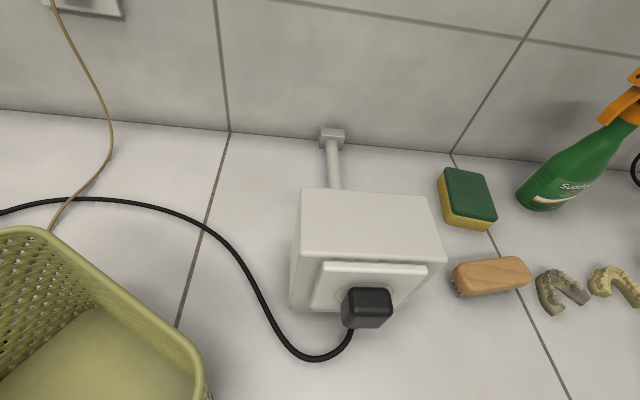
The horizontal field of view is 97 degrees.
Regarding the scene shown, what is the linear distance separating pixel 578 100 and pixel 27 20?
0.773 metres

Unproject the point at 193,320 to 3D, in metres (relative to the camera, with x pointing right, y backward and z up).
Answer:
(-0.126, -0.282, -0.120)

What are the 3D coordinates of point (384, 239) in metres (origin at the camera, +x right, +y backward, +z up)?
(0.051, -0.226, -0.032)

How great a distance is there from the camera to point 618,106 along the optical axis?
32.9 cm

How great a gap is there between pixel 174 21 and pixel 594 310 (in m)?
0.636

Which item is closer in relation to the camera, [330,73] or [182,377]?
[182,377]

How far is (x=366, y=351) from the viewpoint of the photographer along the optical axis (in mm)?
287

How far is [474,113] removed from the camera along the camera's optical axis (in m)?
0.462

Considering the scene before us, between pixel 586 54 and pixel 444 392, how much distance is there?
0.478 m

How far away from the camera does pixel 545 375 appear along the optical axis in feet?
0.977

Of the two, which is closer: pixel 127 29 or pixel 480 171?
pixel 127 29

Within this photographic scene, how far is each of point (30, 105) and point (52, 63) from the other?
9.8 centimetres

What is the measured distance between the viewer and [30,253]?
20.6 centimetres

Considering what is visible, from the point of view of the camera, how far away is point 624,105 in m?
0.325

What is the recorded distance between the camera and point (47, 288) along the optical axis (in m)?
0.231

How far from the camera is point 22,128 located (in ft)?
1.352

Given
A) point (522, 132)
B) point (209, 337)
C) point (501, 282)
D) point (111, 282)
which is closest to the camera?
point (111, 282)

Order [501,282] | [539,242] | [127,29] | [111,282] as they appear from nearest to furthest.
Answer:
[111,282] < [501,282] < [127,29] < [539,242]

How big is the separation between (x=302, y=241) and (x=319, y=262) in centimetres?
2.1

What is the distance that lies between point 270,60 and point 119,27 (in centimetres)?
18.6

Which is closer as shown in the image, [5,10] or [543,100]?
[5,10]

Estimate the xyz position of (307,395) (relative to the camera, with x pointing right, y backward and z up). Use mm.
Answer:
(-11, -256, -177)

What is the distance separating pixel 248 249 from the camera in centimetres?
34.1
